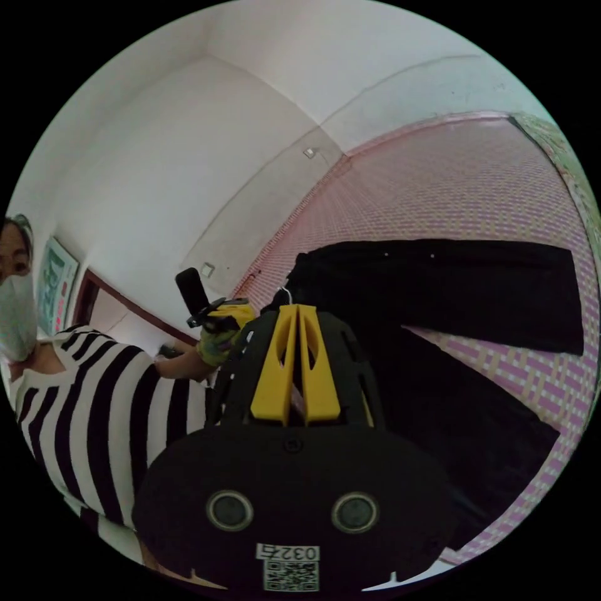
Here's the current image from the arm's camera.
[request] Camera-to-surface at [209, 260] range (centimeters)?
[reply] 116.4 centimetres
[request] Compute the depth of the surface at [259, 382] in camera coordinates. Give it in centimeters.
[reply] 6.8 centimetres
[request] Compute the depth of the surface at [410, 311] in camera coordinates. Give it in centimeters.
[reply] 29.3 centimetres
